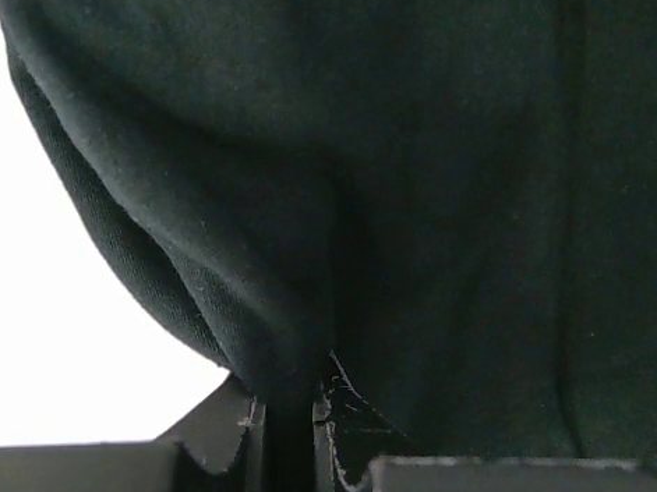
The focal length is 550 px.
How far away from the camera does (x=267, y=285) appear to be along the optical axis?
0.334 ft

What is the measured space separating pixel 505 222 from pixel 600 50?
0.05 m

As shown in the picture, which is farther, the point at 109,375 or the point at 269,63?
the point at 109,375

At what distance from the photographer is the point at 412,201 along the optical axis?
145 mm

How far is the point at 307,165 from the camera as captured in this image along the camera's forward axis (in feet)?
0.42

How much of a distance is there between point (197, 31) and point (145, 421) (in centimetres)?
17.2

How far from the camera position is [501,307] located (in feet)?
0.50

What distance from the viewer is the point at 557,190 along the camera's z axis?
14.3cm

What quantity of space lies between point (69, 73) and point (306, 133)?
0.05m

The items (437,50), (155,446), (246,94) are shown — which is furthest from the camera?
(437,50)

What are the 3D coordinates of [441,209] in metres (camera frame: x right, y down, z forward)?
(0.030, -0.009, 0.147)

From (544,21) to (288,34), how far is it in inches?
2.49

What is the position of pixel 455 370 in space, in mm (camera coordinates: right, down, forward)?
(36, 35, 153)

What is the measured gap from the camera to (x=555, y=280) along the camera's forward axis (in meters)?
0.15

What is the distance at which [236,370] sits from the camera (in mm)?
101

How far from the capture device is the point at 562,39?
13.8 cm

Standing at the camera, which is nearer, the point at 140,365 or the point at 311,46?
the point at 311,46

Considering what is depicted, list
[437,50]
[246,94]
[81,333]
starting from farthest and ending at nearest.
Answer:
[81,333]
[437,50]
[246,94]

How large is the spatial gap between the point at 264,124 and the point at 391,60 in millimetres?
38

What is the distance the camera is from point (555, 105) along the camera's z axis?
5.54 inches

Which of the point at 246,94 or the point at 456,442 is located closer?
the point at 246,94

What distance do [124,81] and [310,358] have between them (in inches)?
2.63

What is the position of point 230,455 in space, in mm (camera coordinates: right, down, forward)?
(-13, 28, 71)
